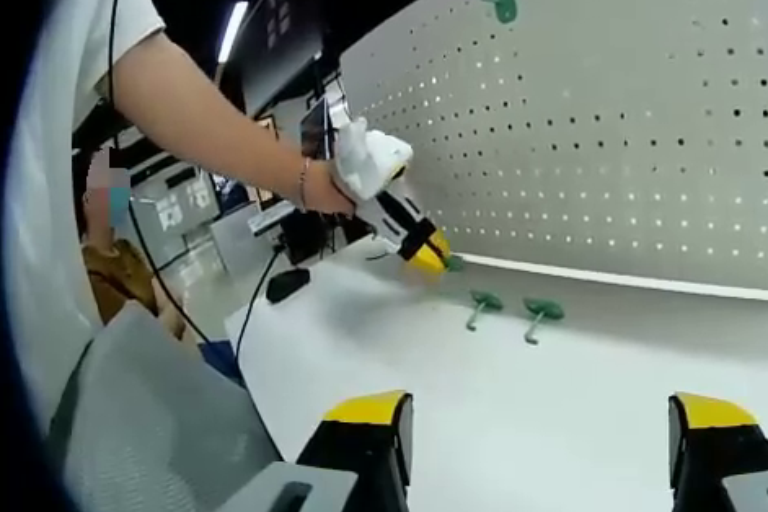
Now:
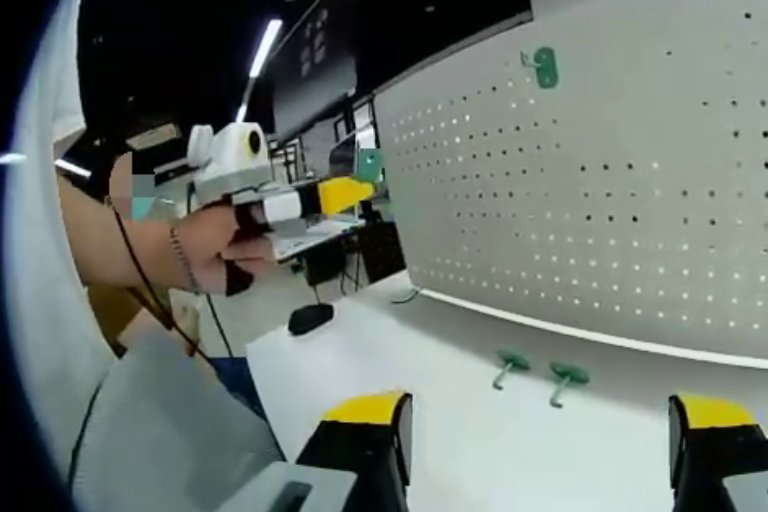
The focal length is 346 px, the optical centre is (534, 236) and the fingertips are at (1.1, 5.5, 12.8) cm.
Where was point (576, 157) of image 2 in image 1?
[539, 90]
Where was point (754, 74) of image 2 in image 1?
out of view
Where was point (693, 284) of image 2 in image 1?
[666, 210]
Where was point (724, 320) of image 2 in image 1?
[702, 247]
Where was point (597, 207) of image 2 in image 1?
[563, 138]
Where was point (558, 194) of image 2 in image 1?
[523, 130]
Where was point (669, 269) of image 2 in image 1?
[640, 195]
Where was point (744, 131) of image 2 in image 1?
[709, 50]
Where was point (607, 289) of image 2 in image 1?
[578, 221]
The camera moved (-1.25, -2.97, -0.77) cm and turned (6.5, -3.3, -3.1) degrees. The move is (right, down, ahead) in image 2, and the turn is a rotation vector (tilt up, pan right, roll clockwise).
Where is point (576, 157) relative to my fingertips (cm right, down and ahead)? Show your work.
Same point in image 1: (539, 90)
Lens distortion: too large to triangulate
Depth by eye: about 34.5 cm
Right of the camera: about 4.3 cm
Down from the camera: about -8.1 cm
Offset = (right, down, depth) - fingertips = (4.3, -8.1, 34.5) - (1.1, 5.5, 12.8) = (3.2, -13.6, 21.7) cm
Would closing now pinch that exact spot? no
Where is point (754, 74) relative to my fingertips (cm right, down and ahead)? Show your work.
Same point in image 1: out of view, so can't triangulate
Depth by eye: about 21.8 cm
Right of the camera: about 18.0 cm
Down from the camera: about -13.3 cm
Offset = (right, down, depth) - fingertips = (18.0, -13.3, 21.8) - (1.1, 5.5, 12.8) = (16.9, -18.8, 9.0) cm
Would closing now pinch that exact spot? no
